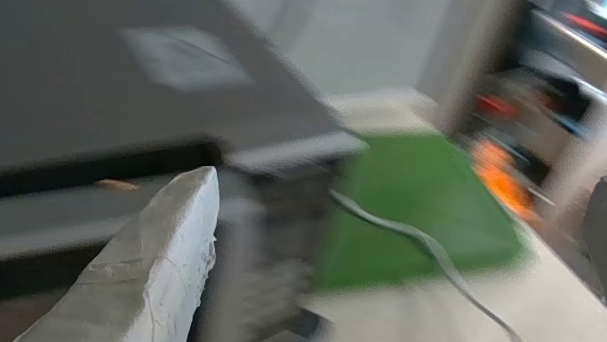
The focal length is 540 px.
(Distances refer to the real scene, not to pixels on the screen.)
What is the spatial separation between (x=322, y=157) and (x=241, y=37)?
0.18 meters

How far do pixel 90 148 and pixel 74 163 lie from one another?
0.02 meters

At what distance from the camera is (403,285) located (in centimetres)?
68.7

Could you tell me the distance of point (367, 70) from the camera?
868 millimetres

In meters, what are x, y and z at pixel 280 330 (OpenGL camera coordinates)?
(-0.021, -0.150, -0.504)

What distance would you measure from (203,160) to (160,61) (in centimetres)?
13.2

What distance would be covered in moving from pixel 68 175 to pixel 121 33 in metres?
0.18

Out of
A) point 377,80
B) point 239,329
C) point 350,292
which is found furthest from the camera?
point 377,80

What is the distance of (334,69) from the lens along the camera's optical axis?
0.83 meters

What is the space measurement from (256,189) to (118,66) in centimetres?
15.9

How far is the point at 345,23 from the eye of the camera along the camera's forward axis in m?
0.79

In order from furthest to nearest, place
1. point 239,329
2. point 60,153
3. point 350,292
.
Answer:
point 350,292 → point 239,329 → point 60,153

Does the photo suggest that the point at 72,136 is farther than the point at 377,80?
No

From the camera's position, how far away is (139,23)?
0.49 meters

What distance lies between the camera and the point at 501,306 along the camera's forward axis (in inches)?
27.27

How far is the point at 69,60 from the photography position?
43.3cm

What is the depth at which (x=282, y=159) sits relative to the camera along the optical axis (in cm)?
37.6

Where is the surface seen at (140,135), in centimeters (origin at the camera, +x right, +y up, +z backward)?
(-10.7, 2.3, -37.5)

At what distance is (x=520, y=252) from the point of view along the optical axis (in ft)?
2.47

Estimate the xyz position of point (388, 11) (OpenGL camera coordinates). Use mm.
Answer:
(128, 234, -816)

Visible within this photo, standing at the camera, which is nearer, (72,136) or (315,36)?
(72,136)

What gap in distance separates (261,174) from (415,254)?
1.345 ft

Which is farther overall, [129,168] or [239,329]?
[239,329]
